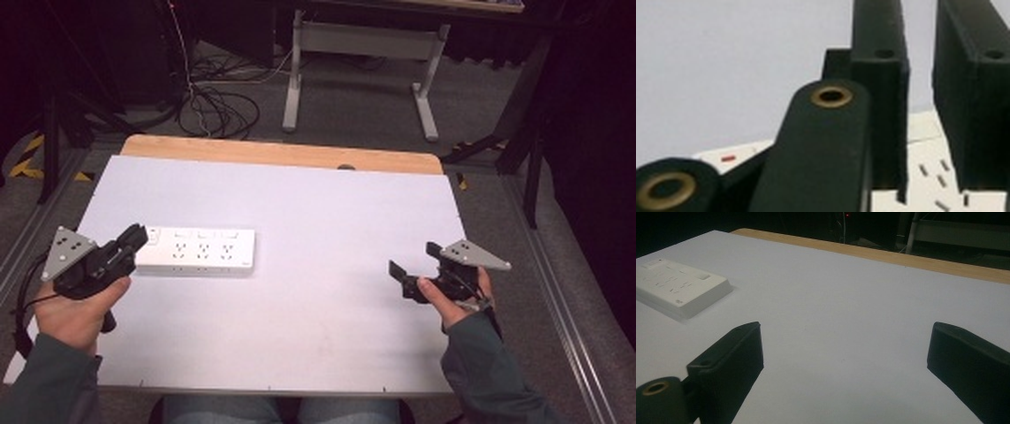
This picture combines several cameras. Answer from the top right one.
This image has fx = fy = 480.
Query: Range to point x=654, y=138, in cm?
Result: 30
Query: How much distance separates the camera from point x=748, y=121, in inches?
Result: 12
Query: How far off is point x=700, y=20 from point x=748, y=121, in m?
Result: 0.13
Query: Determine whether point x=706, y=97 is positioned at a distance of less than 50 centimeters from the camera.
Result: Yes
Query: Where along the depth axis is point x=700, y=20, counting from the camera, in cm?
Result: 39
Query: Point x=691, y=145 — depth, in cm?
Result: 29
